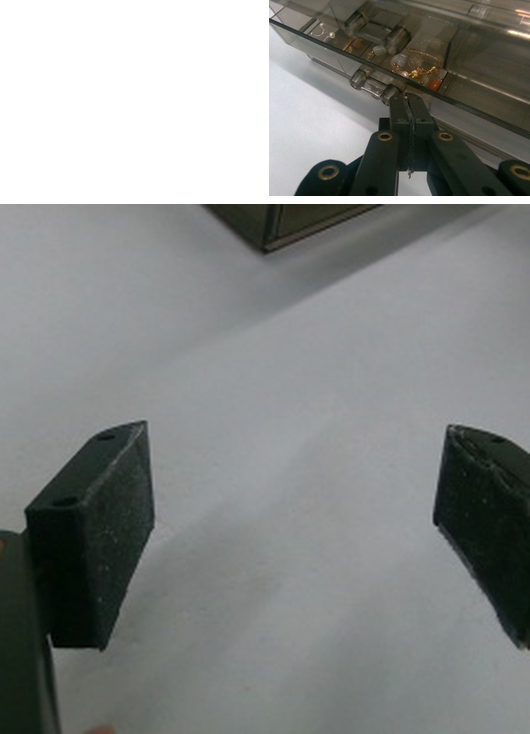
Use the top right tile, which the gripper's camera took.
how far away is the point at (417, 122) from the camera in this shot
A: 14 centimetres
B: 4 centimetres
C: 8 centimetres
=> C
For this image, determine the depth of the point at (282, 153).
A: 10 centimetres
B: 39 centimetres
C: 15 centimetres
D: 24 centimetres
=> C
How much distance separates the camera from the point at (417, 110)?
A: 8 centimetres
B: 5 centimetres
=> A
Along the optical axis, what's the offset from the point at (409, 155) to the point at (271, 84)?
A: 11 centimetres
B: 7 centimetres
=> A
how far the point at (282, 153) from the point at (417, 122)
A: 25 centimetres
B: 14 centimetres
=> B
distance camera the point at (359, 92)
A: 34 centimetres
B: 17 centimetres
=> B
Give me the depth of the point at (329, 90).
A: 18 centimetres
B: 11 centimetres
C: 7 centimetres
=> A
